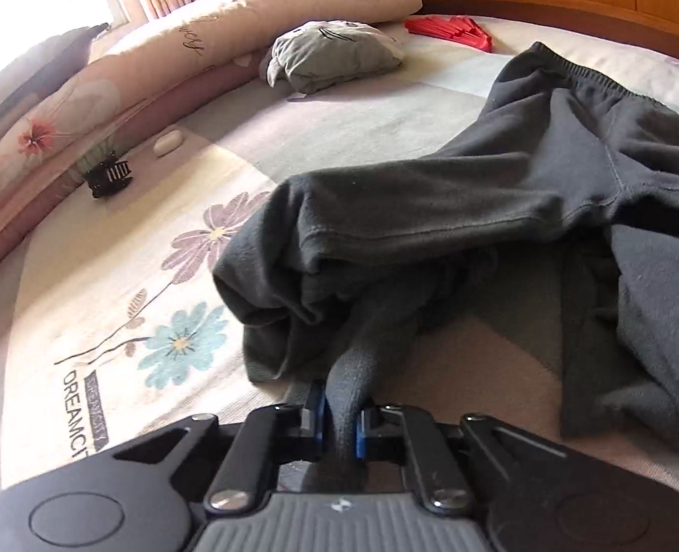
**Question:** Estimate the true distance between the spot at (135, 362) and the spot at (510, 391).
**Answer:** 23.4 centimeters

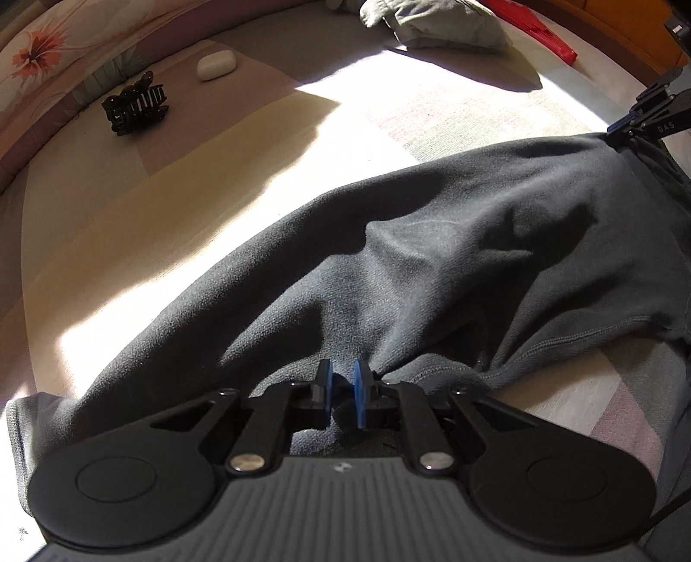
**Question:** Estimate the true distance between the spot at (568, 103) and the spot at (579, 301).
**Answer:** 28.3 centimeters

